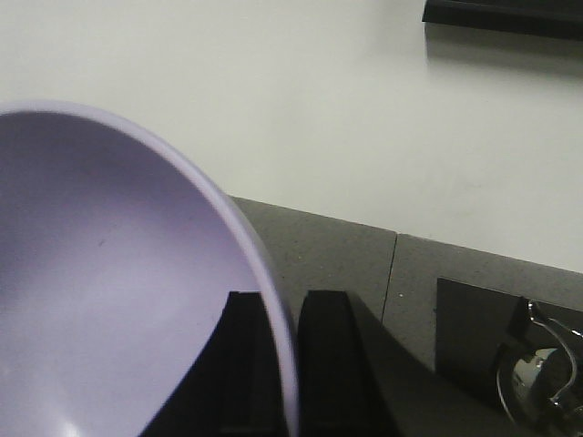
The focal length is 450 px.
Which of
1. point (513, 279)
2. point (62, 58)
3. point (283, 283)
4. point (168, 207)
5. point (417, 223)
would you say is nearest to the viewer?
point (168, 207)

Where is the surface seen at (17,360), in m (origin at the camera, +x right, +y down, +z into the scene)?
(-0.096, 0.055, 0.160)

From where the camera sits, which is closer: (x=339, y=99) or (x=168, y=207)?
(x=168, y=207)

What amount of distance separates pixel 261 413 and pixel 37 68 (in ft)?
2.809

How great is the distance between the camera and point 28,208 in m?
0.148

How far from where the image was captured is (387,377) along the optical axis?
7.8cm

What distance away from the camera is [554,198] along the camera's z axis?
2.005ft

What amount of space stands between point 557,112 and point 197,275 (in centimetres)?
56.4

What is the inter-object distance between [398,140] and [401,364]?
585 millimetres

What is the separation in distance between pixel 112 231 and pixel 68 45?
700 millimetres

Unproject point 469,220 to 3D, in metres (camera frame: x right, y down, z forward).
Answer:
(0.258, 0.025, 0.660)

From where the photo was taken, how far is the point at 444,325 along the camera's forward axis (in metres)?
0.514

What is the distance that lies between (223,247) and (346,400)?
2.74 inches

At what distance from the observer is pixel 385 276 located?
59.6 centimetres

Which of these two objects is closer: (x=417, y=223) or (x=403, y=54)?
(x=403, y=54)

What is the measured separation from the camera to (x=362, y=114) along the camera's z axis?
2.098ft

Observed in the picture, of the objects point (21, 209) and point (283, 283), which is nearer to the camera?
point (21, 209)

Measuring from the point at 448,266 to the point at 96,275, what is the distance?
0.552m

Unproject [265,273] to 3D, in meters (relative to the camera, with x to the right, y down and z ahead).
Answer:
(-0.005, 0.014, 0.093)

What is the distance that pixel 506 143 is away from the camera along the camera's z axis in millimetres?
599

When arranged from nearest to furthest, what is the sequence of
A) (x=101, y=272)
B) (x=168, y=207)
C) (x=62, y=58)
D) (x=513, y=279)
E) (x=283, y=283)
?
(x=168, y=207), (x=101, y=272), (x=283, y=283), (x=513, y=279), (x=62, y=58)

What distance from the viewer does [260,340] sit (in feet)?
0.307

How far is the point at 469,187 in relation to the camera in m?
0.639
